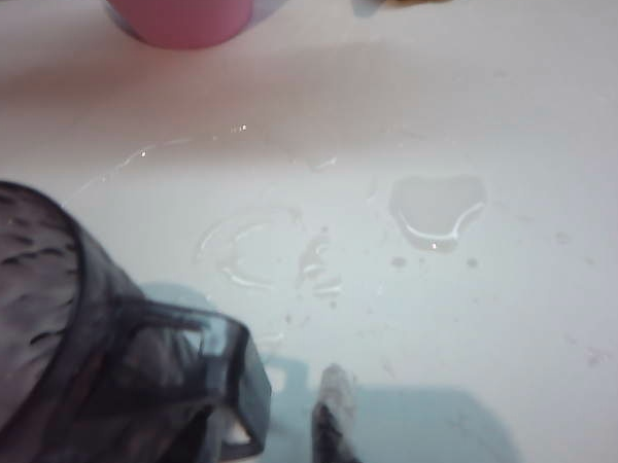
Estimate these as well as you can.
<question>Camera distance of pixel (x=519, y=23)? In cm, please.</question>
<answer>27.0 cm</answer>
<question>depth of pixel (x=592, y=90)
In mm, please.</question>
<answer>233 mm</answer>
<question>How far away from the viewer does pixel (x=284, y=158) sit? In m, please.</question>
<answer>0.239 m</answer>
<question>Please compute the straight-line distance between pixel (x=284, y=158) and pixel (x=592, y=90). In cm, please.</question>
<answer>15.7 cm</answer>
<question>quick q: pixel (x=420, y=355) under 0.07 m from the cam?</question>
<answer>No</answer>
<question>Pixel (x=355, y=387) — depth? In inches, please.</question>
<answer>6.7 in</answer>
